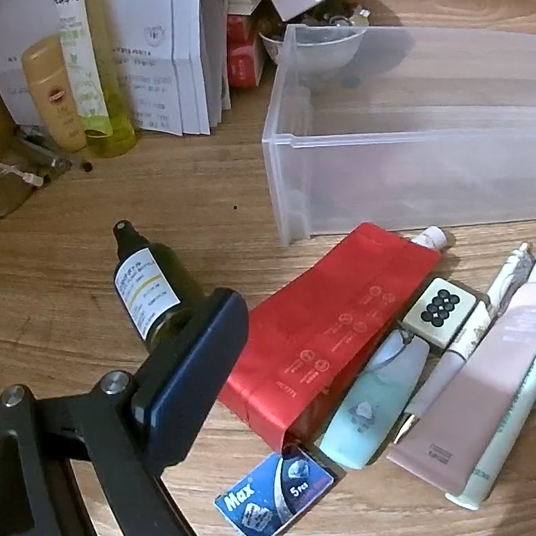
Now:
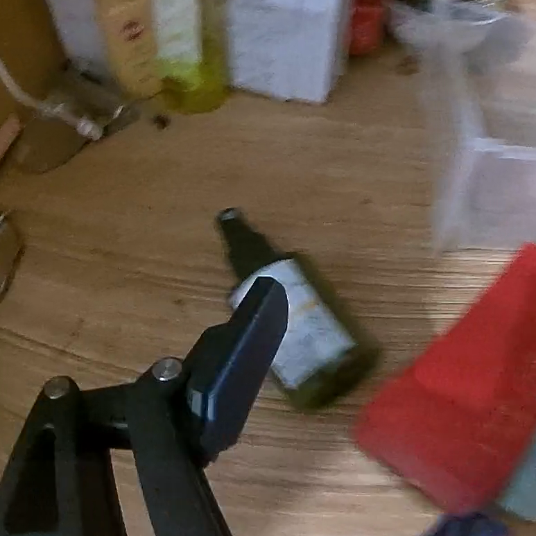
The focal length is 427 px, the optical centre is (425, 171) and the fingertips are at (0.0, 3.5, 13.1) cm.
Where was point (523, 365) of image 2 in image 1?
[336, 326]
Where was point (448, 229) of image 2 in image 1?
[286, 219]
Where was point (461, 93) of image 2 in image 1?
[272, 104]
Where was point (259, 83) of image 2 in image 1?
[159, 124]
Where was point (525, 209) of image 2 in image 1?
[370, 196]
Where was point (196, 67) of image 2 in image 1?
[107, 119]
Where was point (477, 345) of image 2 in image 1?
[293, 309]
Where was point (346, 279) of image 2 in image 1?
[213, 268]
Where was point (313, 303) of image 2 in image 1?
[157, 277]
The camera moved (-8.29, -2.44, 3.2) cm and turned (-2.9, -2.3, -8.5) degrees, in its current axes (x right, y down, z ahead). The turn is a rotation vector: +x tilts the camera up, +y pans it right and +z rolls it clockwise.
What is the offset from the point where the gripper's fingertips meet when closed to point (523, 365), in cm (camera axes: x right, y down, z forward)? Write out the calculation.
Same point in image 1: (336, 326)
Lens distortion: too large to triangulate
Depth by eye: about 15.5 cm
Right of the camera: about 3.9 cm
Down from the camera: about 7.8 cm
From the fingertips = (right, down, depth) - fingertips = (3.9, 7.8, 15.5) - (0.0, 3.5, 13.1) = (3.9, 4.3, 2.4) cm
Is that point where the fingertips would close? no
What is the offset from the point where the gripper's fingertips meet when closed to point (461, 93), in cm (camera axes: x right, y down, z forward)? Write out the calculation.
Same point in image 1: (272, 104)
Lens distortion: small
Without the rotation = (272, 104) rotated by (2.9, 2.3, 8.5) degrees = (303, 62)
Parallax in x = 303 - 461 = -158 px
Pixels from centre = 303 - 425 = -122 px
Depth = (focal length * move right - pixels from centre * move ahead) / parallax = (427 * (-8.29) - (-122) * 3.2) / (-158) = (-3539.83 - (-390.4)) / (-158) = -3149.43 / (-158) = 19.9 cm
Right of the camera = (x - centre x) * depth / focal length = (461 - 425) * 19.9 / 427 = 1.7 cm
Down from the camera = (y - centre y) * depth / focal length = (93 - 171) * 19.9 / 427 = -3.6 cm
From the fingertips = (right, down, depth) - fingertips = (1.7, -3.6, 19.9) - (0.0, 3.5, 13.1) = (1.7, -7.1, 6.8) cm
Is that point where the fingertips would close? no
